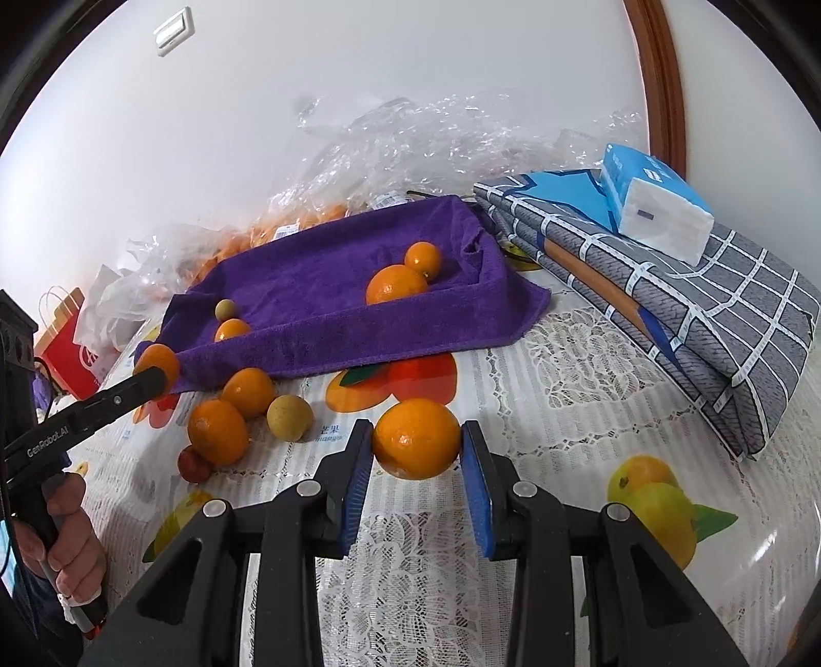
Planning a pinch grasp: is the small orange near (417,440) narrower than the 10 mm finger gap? No
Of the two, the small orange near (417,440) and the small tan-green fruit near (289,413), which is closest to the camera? The small orange
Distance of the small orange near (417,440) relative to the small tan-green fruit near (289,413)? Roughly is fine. 95 mm
